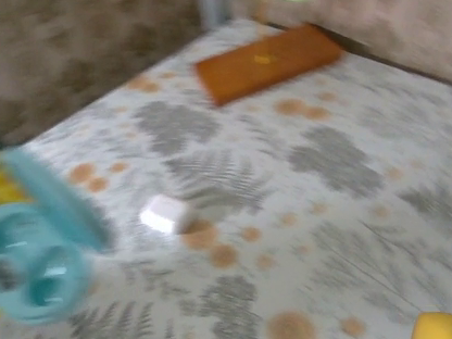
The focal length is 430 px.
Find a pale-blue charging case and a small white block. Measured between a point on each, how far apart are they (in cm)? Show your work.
Pale-blue charging case: at (24, 251), depth: about 17.3 cm
Small white block: at (166, 214), depth: about 47.7 cm
Offset across the image: about 4.0 cm
Depth offset = 47.7 - 17.3 = 30.4 cm
Straight-line distance = sqrt(offset across the image^2 + depth offset^2) = sqrt(4.0^2 + 30.4^2) = 30.7 cm
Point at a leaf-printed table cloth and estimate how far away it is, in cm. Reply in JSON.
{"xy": [352, 189], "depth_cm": 47.1}
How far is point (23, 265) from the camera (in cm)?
16.9
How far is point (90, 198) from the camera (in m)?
0.56
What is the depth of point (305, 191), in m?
0.48
